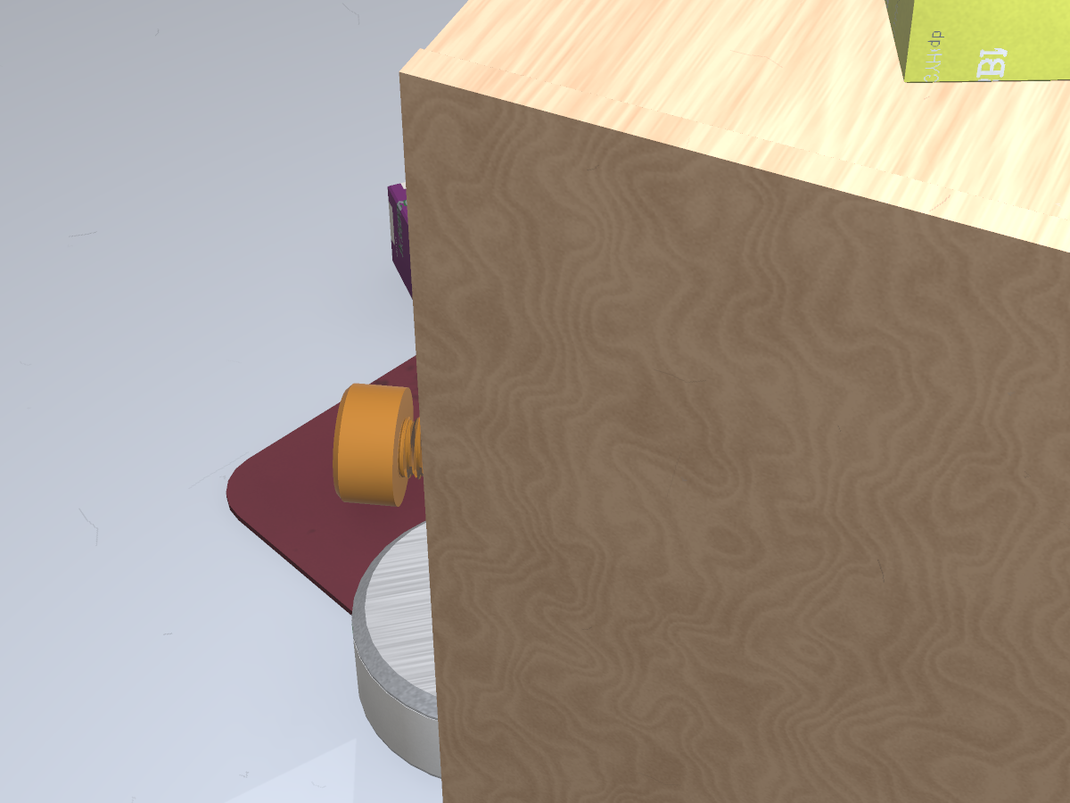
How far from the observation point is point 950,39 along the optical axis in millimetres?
347

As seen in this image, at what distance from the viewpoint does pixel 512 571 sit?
42.6 cm

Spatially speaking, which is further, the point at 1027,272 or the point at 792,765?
the point at 792,765

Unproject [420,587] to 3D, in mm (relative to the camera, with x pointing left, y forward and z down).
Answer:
(33, 632, 53)

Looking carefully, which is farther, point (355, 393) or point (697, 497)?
point (355, 393)

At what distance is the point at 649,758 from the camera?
44.6 cm

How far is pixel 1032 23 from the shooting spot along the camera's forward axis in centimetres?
34.5

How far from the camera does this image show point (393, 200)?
76.7 cm

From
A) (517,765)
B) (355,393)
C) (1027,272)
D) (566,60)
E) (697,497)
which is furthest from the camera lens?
(355,393)

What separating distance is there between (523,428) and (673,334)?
0.043m

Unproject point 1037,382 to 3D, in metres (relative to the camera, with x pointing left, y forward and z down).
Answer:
(-0.078, 0.340, -0.003)

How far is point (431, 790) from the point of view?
62.6 centimetres

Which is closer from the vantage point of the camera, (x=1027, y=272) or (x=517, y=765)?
(x=1027, y=272)

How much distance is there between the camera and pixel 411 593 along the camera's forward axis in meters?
0.630

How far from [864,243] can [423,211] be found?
0.079 metres

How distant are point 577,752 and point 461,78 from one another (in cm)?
16.1

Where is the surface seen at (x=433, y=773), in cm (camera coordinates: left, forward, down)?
(2.9, 62.0, 10.5)

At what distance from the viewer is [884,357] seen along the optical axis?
1.148ft

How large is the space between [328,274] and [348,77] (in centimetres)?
12.4

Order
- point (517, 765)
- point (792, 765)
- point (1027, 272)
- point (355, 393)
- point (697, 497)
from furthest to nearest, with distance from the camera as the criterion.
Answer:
point (355, 393) > point (517, 765) > point (792, 765) > point (697, 497) > point (1027, 272)

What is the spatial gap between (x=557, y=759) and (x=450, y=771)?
0.031 metres

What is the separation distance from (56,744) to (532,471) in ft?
0.936

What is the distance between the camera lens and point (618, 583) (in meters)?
0.415
